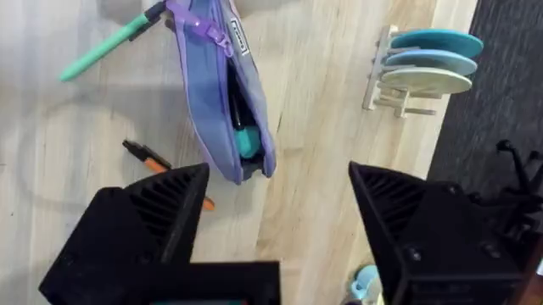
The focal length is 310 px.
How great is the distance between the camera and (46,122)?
1.108 feet

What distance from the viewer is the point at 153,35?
1.169 ft

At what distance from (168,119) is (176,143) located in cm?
3.3

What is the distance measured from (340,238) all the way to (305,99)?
25.2cm

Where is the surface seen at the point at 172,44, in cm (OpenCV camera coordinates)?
(-12.1, -12.3, 36.6)

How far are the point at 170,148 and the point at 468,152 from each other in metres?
2.006

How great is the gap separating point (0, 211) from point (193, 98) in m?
0.251

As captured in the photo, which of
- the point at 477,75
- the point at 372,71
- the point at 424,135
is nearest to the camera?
the point at 372,71

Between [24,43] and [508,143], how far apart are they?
242.5 cm

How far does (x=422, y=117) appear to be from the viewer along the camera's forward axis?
538mm

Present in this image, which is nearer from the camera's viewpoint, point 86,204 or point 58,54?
point 58,54

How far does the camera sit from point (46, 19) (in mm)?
317

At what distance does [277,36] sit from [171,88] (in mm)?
153

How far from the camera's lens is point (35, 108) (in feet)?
1.087

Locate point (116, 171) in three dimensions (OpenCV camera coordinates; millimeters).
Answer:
(-192, 28, 376)

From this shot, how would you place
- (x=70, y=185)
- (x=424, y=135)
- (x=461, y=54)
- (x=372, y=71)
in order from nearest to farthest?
(x=70, y=185) → (x=461, y=54) → (x=372, y=71) → (x=424, y=135)

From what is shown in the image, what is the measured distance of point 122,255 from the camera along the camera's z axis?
11.0 centimetres

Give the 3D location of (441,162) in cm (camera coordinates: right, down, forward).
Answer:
(98.2, 8.4, 183.3)

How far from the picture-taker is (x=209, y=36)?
298 millimetres

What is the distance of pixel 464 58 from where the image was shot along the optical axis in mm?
377

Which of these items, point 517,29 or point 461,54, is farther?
point 517,29

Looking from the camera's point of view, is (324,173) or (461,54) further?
(324,173)

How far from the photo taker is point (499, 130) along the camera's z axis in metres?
1.970
